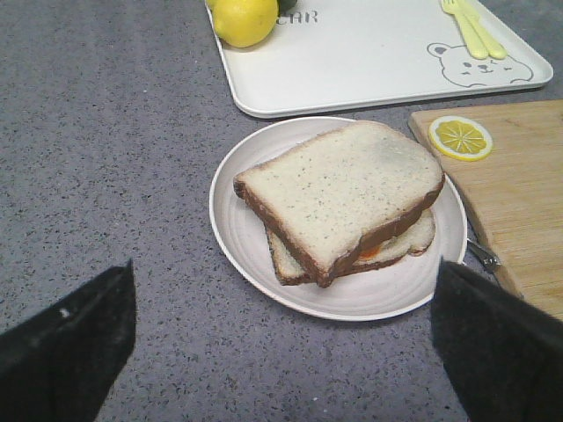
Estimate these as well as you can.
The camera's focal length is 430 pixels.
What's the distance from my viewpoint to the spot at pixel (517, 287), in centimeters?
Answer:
30.9cm
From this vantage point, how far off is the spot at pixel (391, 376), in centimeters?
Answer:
27.6cm
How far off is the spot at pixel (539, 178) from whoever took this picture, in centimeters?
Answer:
38.7cm
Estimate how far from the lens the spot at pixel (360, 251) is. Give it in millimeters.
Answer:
292mm
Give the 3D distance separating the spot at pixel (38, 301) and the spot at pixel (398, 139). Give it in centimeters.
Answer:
28.8cm
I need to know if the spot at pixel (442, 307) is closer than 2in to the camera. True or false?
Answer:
false
